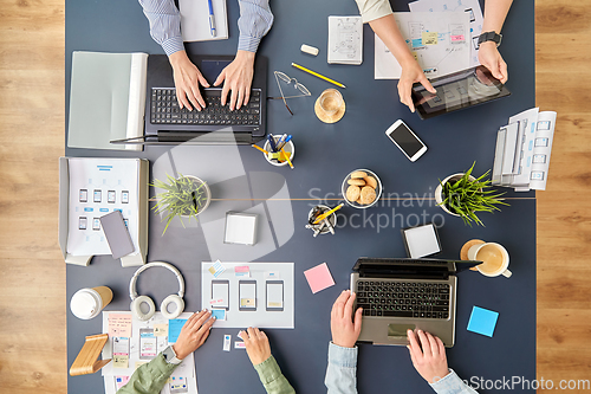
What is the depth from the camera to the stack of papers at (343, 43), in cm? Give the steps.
Edges: (345, 16), (345, 64)
Physical span across the line of sight ≈ 19.7 cm
Apparent span = 64 − 16 = 48 px
Focal length ≈ 300 px
Distance = focal length × physical span / apparent span = 300 × 19.7 / 48 = 123.1 cm
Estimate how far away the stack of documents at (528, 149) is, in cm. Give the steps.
Edges: (532, 108), (520, 191)
Physical span across the line of sight ≈ 29.4 cm
Apparent span = √((532 − 520)² + (191 − 108)²) = 84 px
Distance = focal length × physical span / apparent span = 300 × 29.4 / 84 = 105.0 cm
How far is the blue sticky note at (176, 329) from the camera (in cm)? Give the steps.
Edges: (174, 318), (174, 343)
Physical span across the line of sight ≈ 10.0 cm
Apparent span = 343 − 318 = 25 px
Distance = focal length × physical span / apparent span = 300 × 10.0 / 25 = 120.0 cm
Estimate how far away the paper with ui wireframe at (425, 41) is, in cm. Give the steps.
Edges: (374, 45), (471, 45)
Physical span across the line of sight ≈ 39.4 cm
Apparent span = 471 − 374 = 97 px
Distance = focal length × physical span / apparent span = 300 × 39.4 / 97 = 121.9 cm
